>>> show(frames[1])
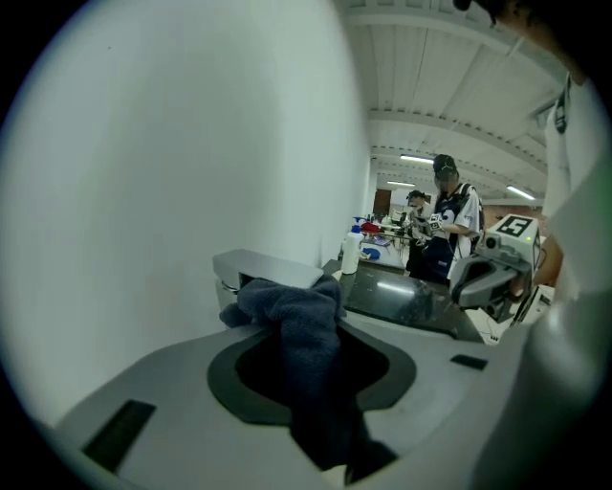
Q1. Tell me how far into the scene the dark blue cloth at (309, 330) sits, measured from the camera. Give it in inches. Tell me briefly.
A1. Around 3.0 inches.

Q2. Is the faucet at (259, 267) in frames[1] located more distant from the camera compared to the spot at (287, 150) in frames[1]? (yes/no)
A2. No

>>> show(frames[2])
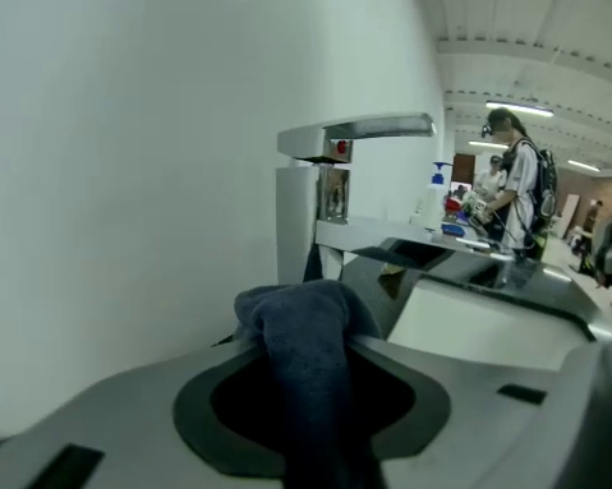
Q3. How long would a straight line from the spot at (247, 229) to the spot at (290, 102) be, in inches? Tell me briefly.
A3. Roughly 5.8 inches.

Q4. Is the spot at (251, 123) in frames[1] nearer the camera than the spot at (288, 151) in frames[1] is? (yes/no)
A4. Yes

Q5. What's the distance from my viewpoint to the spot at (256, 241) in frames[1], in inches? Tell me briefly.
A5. Roughly 9.7 inches.

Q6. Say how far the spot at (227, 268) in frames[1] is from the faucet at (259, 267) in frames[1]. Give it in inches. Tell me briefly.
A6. Around 1.1 inches, point to point.

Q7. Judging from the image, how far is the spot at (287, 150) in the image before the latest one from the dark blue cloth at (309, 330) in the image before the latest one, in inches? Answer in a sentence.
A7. The distance is about 12.7 inches.

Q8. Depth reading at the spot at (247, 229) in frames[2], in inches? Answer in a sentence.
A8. I'd say 7.2 inches.

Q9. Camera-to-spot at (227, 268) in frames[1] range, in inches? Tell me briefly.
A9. 4.4 inches or so.

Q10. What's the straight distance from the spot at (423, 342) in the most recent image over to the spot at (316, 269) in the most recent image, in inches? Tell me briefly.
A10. Close to 6.4 inches.

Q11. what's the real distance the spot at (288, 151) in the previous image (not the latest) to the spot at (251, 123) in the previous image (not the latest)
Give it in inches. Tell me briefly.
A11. Around 4.6 inches.

